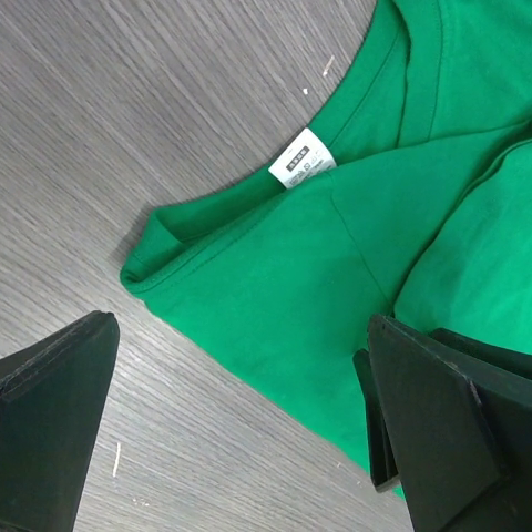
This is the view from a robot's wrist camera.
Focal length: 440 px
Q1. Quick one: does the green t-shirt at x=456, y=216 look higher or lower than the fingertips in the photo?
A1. The green t-shirt at x=456, y=216 is higher in the photo.

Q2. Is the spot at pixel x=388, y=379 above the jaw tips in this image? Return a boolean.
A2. False.

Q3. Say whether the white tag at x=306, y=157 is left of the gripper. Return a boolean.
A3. false

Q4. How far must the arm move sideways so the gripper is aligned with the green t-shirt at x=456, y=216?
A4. Just about 13.6 centimeters right.

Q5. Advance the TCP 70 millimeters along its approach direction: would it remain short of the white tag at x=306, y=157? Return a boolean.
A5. true

